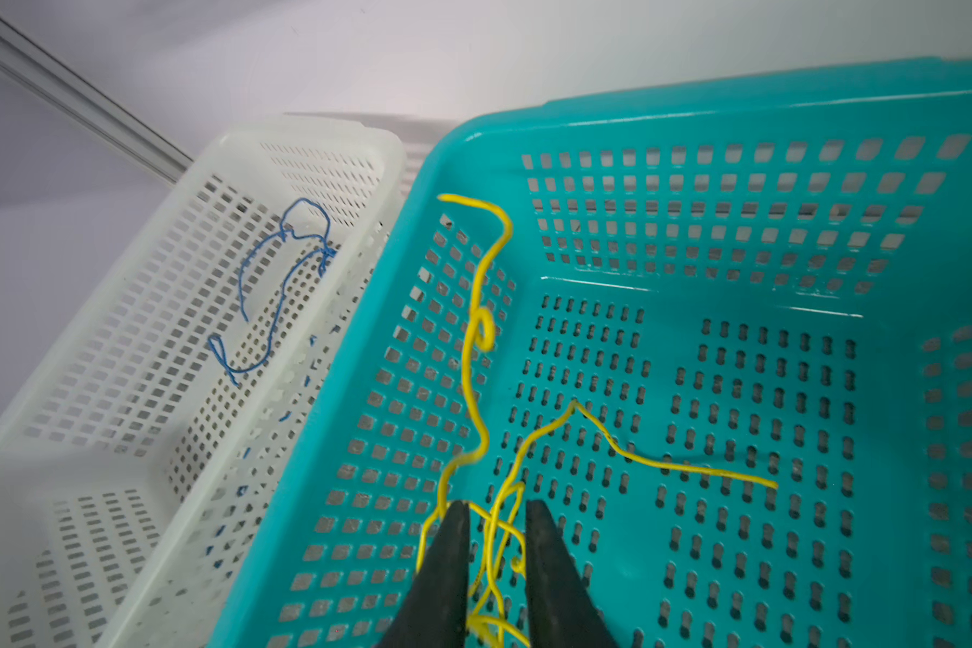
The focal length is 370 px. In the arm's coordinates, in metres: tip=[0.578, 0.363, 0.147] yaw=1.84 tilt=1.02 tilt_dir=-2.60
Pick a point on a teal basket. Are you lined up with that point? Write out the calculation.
Teal basket: at (751, 274)
Where the gripper would land if lowered straight down: (583, 520)
Gap right in the picture ≈ 0.105 m
Gap up in the picture ≈ 0.105 m
Picture right, in the arm's axes = (cos(yaw), sin(yaw)) = (cos(1.84), sin(1.84)) = (-0.266, 0.964)
Picture up, in the arm's axes = (-sin(yaw), cos(yaw)) = (-0.964, -0.266)
Move = gap right × picture right + gap up × picture up = 0.105 × (-0.266, 0.964) + 0.105 × (-0.964, -0.266) = (-0.129, 0.073) m
Goal = tip + move = (0.578, 0.363) + (-0.129, 0.073) = (0.449, 0.436) m
Distance to move = √((-0.129)² + 0.073²) = 0.148 m
Lined up (within 0.02 m)? 0.148 ≥ 0.02, so no
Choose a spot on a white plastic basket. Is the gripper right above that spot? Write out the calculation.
White plastic basket: at (127, 468)
Where the gripper would land if lowered straight down: (583, 520)
Gap right in the picture ≈ -0.391 m
Gap up in the picture ≈ 0.041 m
Picture right, in the arm's axes = (cos(yaw), sin(yaw)) = (cos(1.84), sin(1.84)) = (-0.266, 0.964)
Picture up, in the arm's axes = (-sin(yaw), cos(yaw)) = (-0.964, -0.266)
Move = gap right × picture right + gap up × picture up = -0.391 × (-0.266, 0.964) + 0.041 × (-0.964, -0.266) = (0.064, -0.388) m
Goal = tip + move = (0.578, 0.363) + (0.064, -0.388) = (0.642, -0.025) m
Distance to move = √(0.064² + (-0.388)²) = 0.393 m
Lined up (within 0.02 m)? 0.393 ≥ 0.02, so no
